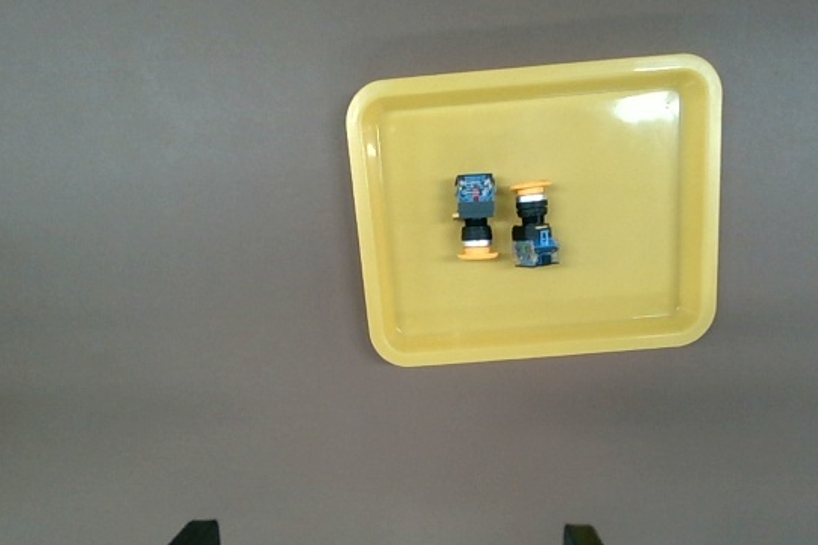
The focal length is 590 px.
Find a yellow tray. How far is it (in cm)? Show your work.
Pixel: (621, 133)
Opposite edges: (357, 225), (717, 197)
Size in the image = sqrt((717 - 357)**2 + (225 - 197)**2) = 361 px
Real size ~ 33.0 cm
Depth = focal length * real size / size in the image = 590 * 33.0 / 361 = 53.9 cm
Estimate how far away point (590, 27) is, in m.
0.521
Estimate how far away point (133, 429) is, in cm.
62.1
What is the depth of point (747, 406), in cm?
60.4
